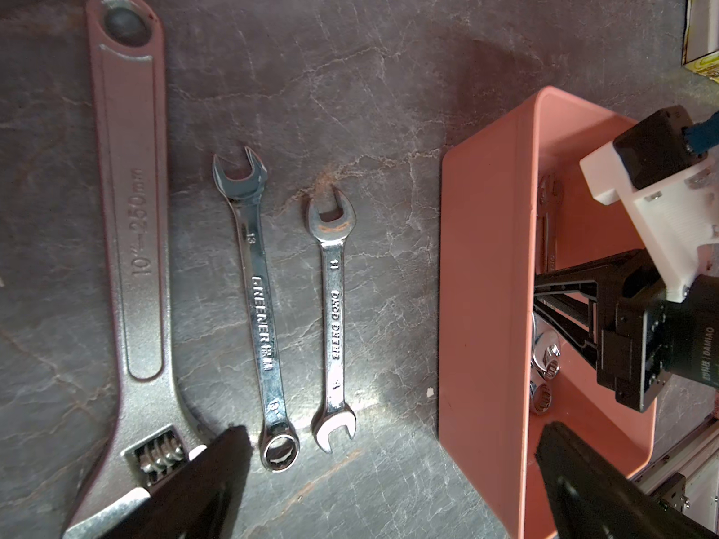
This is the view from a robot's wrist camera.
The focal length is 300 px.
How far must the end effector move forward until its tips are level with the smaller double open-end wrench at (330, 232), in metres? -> 0.106
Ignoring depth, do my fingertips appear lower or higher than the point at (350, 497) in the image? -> higher
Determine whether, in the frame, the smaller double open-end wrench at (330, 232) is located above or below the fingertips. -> above
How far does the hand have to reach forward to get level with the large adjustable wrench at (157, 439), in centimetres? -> 3.1
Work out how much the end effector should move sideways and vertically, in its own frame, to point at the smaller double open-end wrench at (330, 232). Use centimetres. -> left 3.8; up 2.4
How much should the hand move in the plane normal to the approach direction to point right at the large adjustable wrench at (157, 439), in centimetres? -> left 11.2; down 4.4
